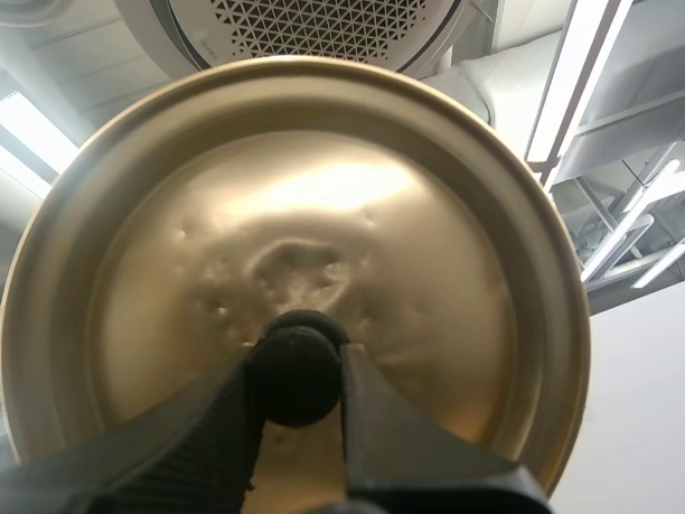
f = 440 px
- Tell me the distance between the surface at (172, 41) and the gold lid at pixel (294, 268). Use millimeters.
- 1259 mm
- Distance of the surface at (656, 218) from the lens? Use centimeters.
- 540 cm
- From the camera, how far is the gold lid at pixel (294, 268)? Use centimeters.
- 15 cm
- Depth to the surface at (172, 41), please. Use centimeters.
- 117 cm
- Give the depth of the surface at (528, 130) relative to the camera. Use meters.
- 2.27 m
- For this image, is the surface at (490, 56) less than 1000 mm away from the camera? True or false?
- False
